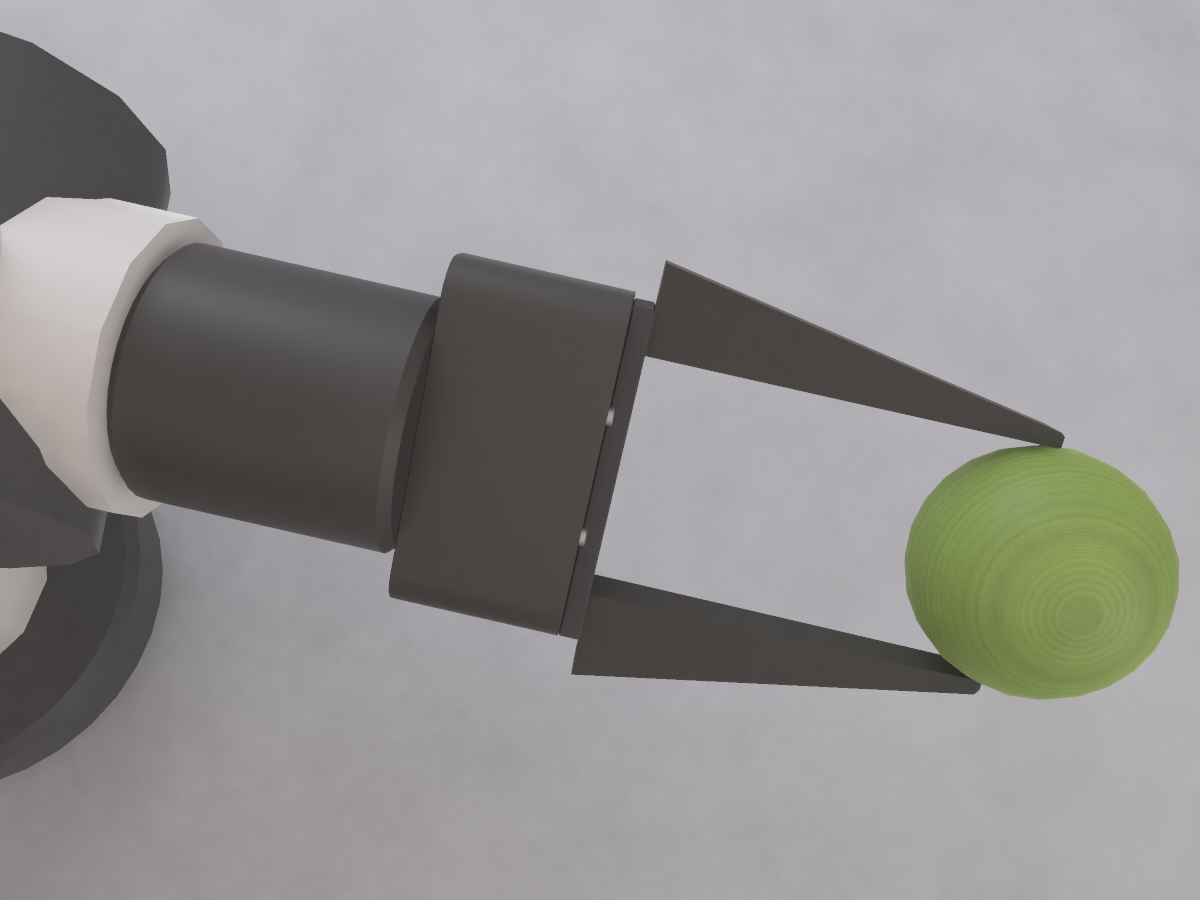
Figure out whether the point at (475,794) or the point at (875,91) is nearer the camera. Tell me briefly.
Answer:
The nearer one is the point at (475,794).
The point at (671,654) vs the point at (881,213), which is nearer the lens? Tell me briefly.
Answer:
The point at (671,654) is nearer the lens.
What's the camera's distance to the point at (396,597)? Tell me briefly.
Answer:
It's 283 millimeters away.
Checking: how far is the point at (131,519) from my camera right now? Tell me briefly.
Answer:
It's about 372 millimeters away.
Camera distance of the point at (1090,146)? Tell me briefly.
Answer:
514 millimeters, roughly.
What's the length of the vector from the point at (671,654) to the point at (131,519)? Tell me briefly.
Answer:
About 212 millimeters.
